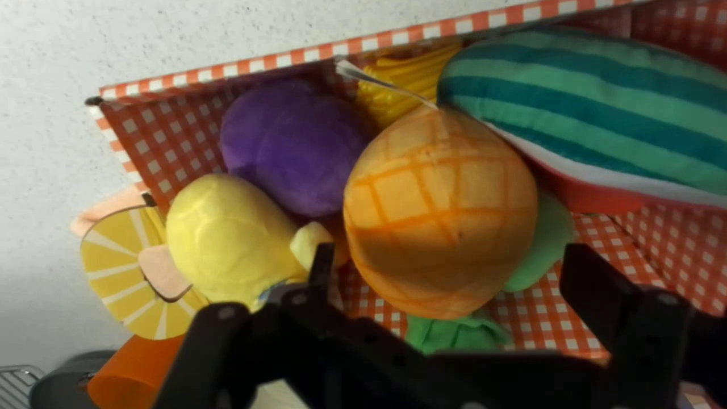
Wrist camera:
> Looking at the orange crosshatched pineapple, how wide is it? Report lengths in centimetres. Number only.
7.6
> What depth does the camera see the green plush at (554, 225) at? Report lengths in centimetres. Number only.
21.1
